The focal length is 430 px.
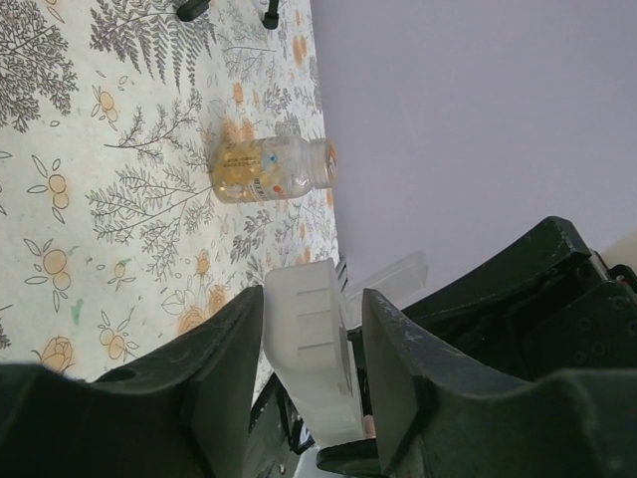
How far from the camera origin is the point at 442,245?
0.788 m

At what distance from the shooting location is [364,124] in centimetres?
75.5

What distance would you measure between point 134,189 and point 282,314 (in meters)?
0.169

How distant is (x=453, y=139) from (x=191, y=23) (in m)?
0.520

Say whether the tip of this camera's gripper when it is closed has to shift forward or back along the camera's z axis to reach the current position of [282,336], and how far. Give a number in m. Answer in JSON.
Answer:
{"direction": "back", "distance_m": 0.027}

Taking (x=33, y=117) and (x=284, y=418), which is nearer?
(x=33, y=117)

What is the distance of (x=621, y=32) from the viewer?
635 mm

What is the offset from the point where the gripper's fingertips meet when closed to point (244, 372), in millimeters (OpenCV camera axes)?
(-15, 13, -44)

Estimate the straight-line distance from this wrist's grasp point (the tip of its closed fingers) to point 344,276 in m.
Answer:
0.677

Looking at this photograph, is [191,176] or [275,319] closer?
[275,319]

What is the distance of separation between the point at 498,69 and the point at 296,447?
0.631m

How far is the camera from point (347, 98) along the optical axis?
0.747 metres

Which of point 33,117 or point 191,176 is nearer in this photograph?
point 33,117

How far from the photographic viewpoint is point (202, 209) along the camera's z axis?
1.077 feet

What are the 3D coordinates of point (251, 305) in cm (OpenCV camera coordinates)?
(-1.9, 1.9, 12.1)

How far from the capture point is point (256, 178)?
332mm

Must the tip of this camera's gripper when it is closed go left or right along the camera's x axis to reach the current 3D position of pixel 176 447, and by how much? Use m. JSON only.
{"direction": "left", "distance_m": 0.017}

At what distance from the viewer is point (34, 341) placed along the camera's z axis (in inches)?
7.23

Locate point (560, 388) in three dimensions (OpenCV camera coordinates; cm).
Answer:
(1.9, 1.2, 3.3)

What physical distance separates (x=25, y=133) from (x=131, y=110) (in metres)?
0.078

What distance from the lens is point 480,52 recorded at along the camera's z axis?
26.95 inches

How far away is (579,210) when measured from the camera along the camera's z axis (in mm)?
718

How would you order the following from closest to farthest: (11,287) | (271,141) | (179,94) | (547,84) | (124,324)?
(11,287) → (124,324) → (179,94) → (271,141) → (547,84)

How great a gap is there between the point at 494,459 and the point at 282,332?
0.277ft

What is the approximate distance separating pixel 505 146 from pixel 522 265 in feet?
2.015

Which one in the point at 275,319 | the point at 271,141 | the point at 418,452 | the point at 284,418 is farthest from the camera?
the point at 284,418

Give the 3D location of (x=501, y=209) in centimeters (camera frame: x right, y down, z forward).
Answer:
(31.8, -5.1, 74.6)
